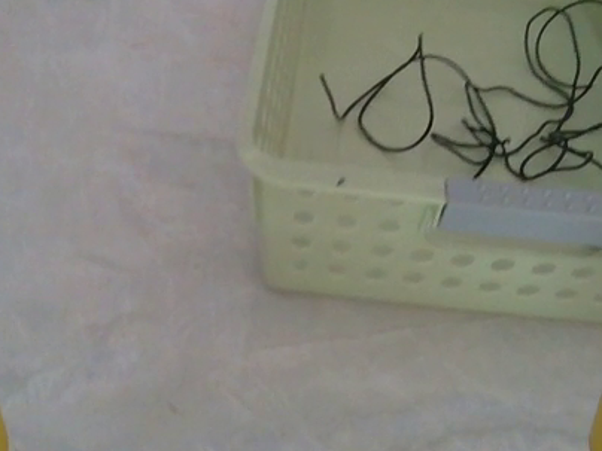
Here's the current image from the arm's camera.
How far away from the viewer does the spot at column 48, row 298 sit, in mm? It's about 237 mm away.
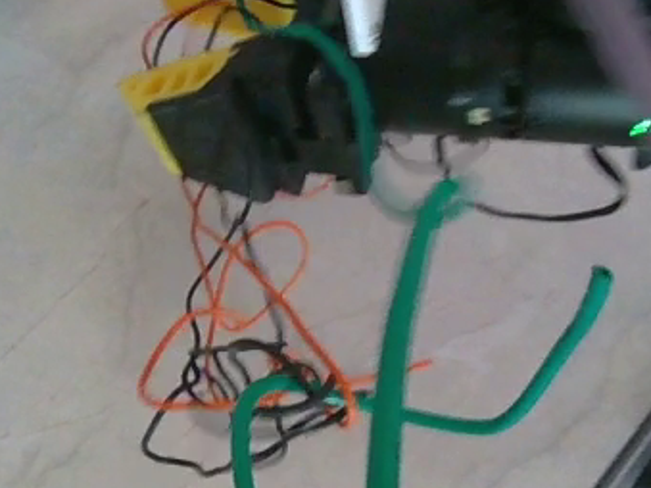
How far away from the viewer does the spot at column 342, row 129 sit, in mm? It's about 255 mm away.
